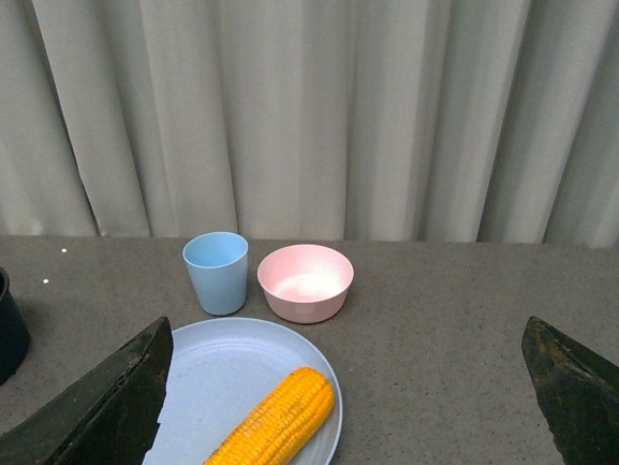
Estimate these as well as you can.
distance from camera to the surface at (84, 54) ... 526 millimeters
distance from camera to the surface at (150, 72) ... 537 millimeters
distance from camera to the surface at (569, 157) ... 628 millimeters
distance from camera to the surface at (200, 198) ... 645 millimeters
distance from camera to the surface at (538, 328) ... 95 millimeters
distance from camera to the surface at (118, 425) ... 76 millimeters
